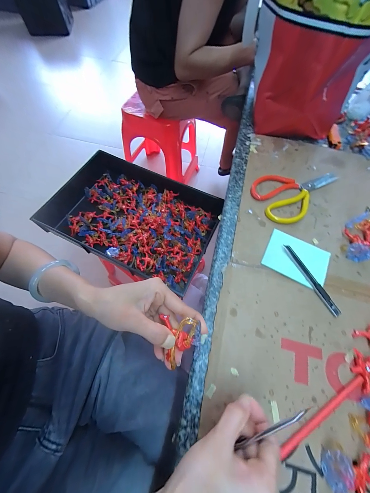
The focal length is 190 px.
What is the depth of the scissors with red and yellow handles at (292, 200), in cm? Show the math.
Edge pixels: (252, 184), (334, 181)
True size across the view ≈ 16.1 cm
Apparent size = √((334 - 252)² + (184 - 181)²) = 82 px
Depth = focal length × true size / apparent size = 190 × 16.1 / 82 = 37.3 cm
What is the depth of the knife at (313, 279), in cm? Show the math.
Edge pixels: (284, 245), (339, 316)
True size across the view ≈ 14.2 cm
Apparent size = √((339 - 284)² + (316 - 245)²) = 90 px
Depth = focal length × true size / apparent size = 190 × 14.2 / 90 = 30.0 cm
